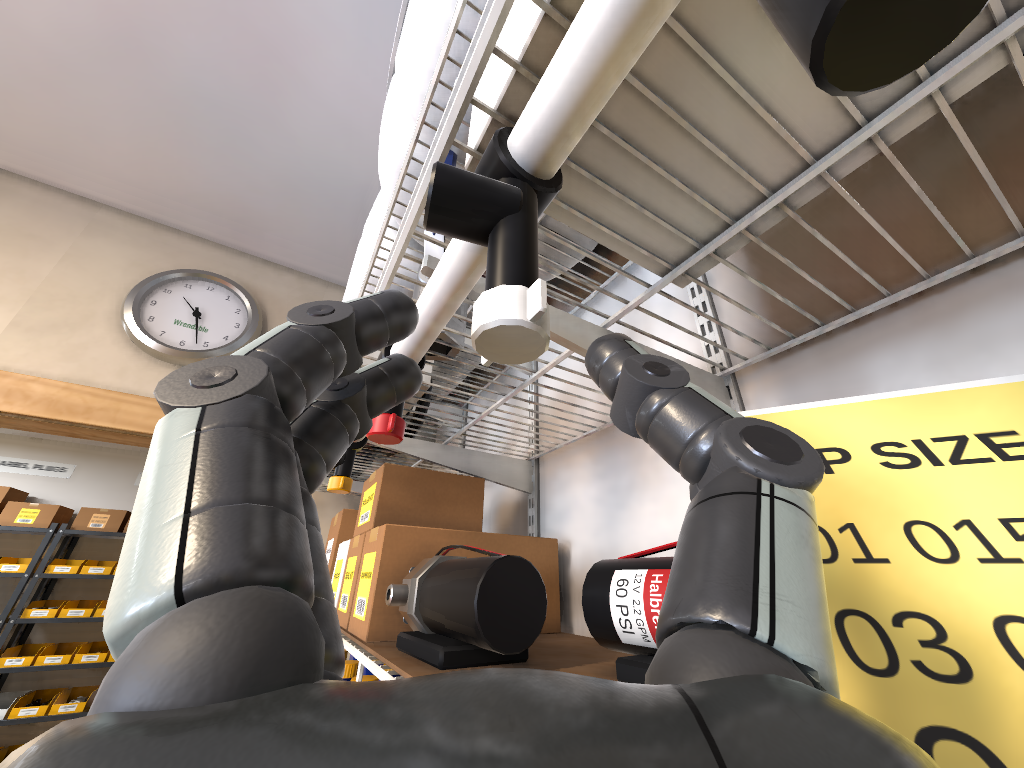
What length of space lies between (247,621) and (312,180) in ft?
4.380

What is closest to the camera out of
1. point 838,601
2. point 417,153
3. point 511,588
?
point 838,601

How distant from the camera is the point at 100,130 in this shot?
977 millimetres

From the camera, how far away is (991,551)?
10.6cm

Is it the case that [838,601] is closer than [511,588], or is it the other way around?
[838,601]

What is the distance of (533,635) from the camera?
31.8 centimetres

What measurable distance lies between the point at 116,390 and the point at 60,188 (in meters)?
0.679

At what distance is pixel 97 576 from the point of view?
9.381 ft

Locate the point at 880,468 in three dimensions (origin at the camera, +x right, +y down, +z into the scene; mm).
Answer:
(132, 30, 135)

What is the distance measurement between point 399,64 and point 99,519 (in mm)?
4291

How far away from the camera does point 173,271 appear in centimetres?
115.9

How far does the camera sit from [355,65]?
0.842m

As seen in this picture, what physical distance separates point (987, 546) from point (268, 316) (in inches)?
61.13

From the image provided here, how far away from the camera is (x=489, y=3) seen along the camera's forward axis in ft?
0.543

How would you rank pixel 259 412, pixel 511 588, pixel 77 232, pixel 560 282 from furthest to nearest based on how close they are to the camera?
pixel 77 232 → pixel 560 282 → pixel 511 588 → pixel 259 412

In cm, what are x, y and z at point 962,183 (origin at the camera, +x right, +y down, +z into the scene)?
(38.4, -17.1, 32.1)

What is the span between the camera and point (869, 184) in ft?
1.252

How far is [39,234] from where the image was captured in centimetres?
105.9

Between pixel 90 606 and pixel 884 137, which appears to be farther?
pixel 90 606

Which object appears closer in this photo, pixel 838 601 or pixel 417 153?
pixel 838 601

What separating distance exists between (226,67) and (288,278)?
64.5 cm

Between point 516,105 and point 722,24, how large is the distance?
0.101m

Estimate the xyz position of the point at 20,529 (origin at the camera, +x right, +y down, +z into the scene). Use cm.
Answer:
(-360.6, 106.7, 276.1)
